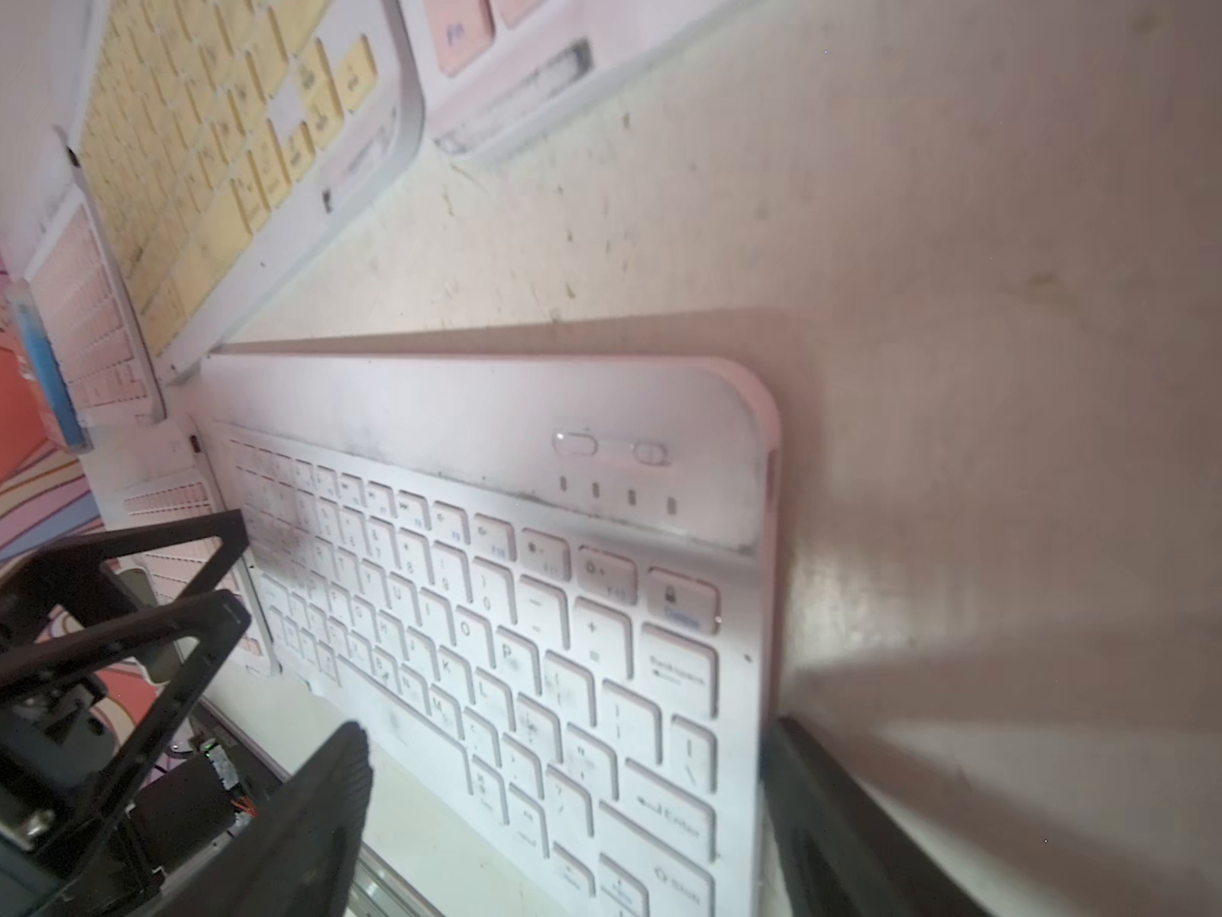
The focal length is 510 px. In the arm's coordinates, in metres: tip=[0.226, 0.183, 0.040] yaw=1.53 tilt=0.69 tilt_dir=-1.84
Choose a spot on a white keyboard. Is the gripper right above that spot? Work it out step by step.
White keyboard: at (539, 644)
Where the gripper would land: (627, 686)
Gap right in the picture ≈ -0.025 m
Gap up in the picture ≈ -0.002 m
Picture right, in the arm's axes = (cos(yaw), sin(yaw)) = (cos(1.53), sin(1.53)) = (0.041, 0.999)
Picture up, in the arm's axes = (-sin(yaw), cos(yaw)) = (-0.999, 0.041)
Move = gap right × picture right + gap up × picture up = -0.025 × (0.041, 0.999) + (-0.002) × (-0.999, 0.041) = (0.001, -0.025) m
Goal = tip + move = (0.226, 0.183) + (0.001, -0.025) = (0.227, 0.158) m
Distance to move = √(0.001² + (-0.025)²) = 0.025 m
Lined up (within 0.02 m)? 0.025 ≥ 0.02, so no
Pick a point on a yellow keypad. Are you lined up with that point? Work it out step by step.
Yellow keypad: at (356, 74)
Where the gripper would land: (627, 686)
Gap right in the picture ≈ -0.081 m
Gap up in the picture ≈ 0.120 m
Picture right, in the arm's axes = (cos(yaw), sin(yaw)) = (cos(1.53), sin(1.53)) = (0.041, 0.999)
Picture up, in the arm's axes = (-sin(yaw), cos(yaw)) = (-0.999, 0.041)
Move = gap right × picture right + gap up × picture up = -0.081 × (0.041, 0.999) + 0.120 × (-0.999, 0.041) = (-0.123, -0.076) m
Goal = tip + move = (0.226, 0.183) + (-0.123, -0.076) = (0.103, 0.107) m
Distance to move = √((-0.123)² + (-0.076)²) = 0.145 m
Lined up (within 0.02 m)? 0.145 ≥ 0.02, so no
